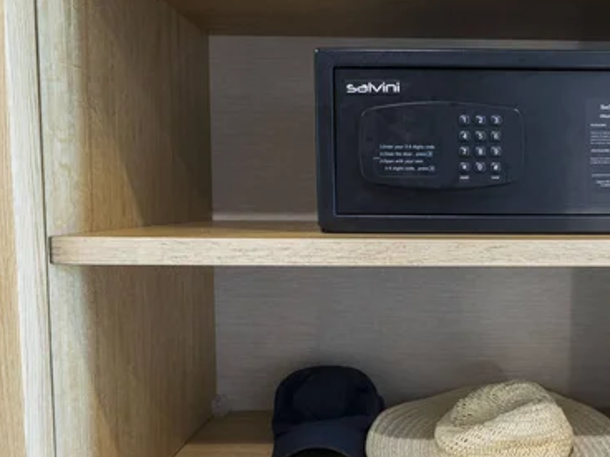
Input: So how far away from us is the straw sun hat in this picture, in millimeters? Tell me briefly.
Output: The straw sun hat sits about 1196 mm away.
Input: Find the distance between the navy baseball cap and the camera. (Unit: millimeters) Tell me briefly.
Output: It's roughly 1355 mm from the lens.
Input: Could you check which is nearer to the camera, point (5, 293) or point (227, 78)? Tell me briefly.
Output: That would be point (5, 293).
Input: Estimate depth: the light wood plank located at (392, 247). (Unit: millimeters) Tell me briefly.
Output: The light wood plank located at (392, 247) sits about 973 mm away.
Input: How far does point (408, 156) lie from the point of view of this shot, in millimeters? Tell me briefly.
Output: About 1047 mm.
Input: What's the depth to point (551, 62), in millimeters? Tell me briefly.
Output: About 1038 mm.
